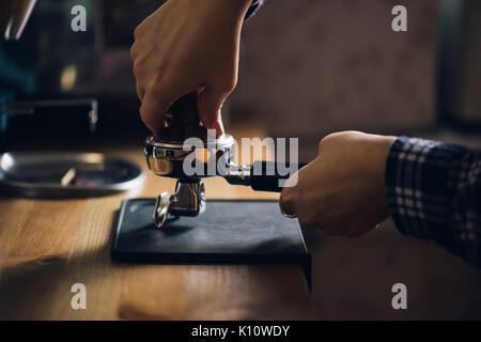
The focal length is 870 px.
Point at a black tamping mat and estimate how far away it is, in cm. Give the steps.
Location: (212, 235)
Edges: (113, 233), (301, 237)
Span in the image = √((301 − 113)² + (237 − 233)²) = 188 px
Physical span ≈ 14.5 cm
Depth = focal length × physical span / span in the image = 870 × 14.5 / 188 = 67.1 cm
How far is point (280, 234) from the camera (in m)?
0.676
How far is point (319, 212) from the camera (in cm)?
66.8
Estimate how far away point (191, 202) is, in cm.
68.6
